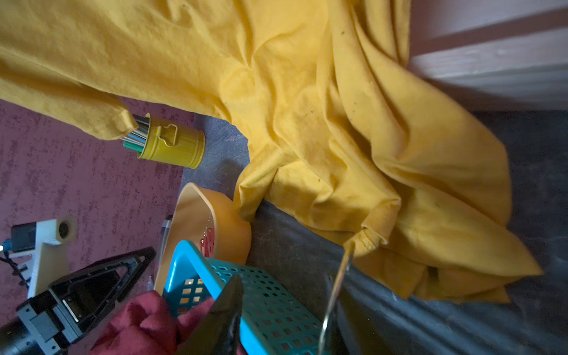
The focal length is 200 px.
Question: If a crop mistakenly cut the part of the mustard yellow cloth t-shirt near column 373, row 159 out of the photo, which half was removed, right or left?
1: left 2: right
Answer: 2

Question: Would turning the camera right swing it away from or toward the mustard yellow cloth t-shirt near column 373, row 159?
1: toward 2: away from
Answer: 1

